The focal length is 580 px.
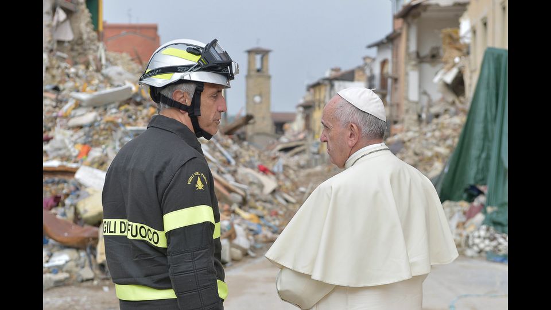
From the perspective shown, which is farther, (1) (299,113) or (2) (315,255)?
(1) (299,113)

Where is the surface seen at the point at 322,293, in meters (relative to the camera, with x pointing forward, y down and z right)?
(2.58, 0.61, 0.21)

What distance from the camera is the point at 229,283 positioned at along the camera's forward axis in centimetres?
798

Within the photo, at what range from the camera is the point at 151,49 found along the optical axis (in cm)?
3091

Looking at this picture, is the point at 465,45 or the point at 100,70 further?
the point at 465,45

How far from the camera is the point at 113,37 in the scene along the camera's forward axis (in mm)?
31406

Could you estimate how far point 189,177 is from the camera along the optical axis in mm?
2268

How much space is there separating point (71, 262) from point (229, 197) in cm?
501

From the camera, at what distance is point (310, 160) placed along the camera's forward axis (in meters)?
44.5

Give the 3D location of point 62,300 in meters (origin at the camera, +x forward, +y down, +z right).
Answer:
(7.02, 1.75, -2.56)

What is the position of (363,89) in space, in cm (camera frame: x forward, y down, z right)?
(267, -30, 40)

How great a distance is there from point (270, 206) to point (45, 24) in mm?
9932

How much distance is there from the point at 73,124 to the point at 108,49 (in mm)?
18561

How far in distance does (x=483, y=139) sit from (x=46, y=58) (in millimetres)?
12971

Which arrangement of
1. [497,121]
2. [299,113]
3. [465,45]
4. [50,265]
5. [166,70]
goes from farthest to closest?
[299,113] → [465,45] → [497,121] → [50,265] → [166,70]

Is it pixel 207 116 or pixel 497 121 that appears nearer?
pixel 207 116

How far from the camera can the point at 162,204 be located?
2.28m

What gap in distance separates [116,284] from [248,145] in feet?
88.2

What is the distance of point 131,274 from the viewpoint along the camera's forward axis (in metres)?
2.37

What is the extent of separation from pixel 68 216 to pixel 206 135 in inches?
269

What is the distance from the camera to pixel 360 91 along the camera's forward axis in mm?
2611

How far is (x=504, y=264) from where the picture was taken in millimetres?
9211

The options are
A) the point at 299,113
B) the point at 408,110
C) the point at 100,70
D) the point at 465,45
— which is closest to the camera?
the point at 100,70
